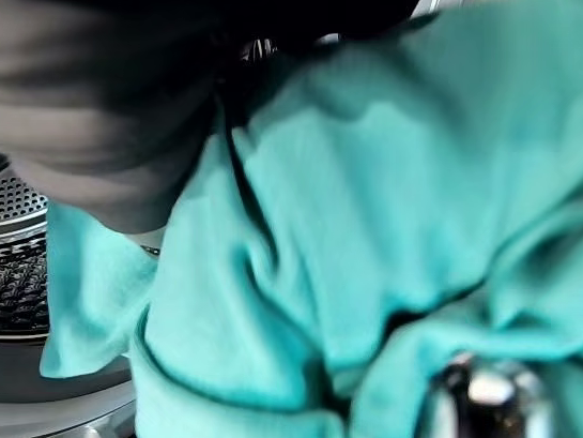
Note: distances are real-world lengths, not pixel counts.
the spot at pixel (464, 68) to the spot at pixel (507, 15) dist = 12 mm
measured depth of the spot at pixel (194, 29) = 56 mm
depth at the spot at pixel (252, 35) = 67 mm
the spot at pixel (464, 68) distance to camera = 63 mm
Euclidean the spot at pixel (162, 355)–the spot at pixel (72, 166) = 42 mm
